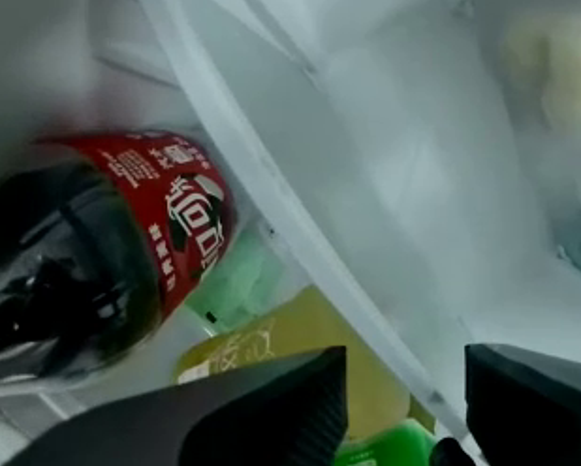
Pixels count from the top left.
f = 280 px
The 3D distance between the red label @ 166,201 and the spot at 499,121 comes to 35 centimeters.
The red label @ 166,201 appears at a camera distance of 14 centimeters.
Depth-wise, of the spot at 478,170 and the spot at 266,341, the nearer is the spot at 266,341.
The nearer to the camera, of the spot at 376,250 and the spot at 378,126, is the spot at 378,126.
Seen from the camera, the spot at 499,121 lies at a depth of 27 centimeters.
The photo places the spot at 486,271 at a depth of 34 centimeters.
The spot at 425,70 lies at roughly 27 centimeters from the camera.
